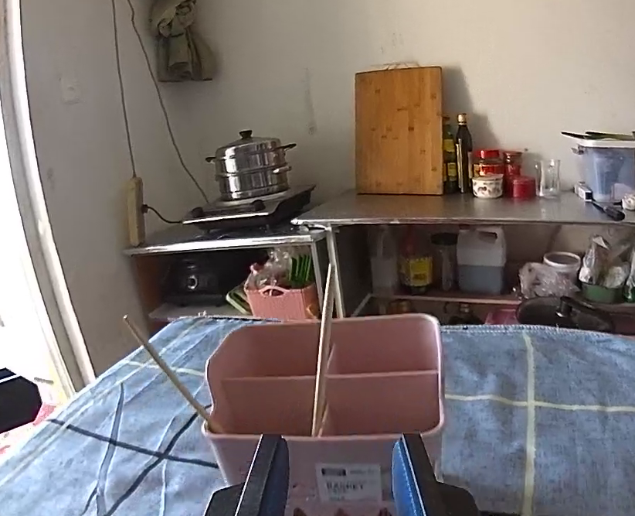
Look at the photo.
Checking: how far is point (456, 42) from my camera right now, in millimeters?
1427 millimeters.

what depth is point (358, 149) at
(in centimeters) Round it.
161 centimeters.

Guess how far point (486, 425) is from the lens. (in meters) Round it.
0.39 meters.

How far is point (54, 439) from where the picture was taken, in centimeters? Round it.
45 centimeters.

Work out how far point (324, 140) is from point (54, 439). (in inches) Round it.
56 inches.

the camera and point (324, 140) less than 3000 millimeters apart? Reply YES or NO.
YES.

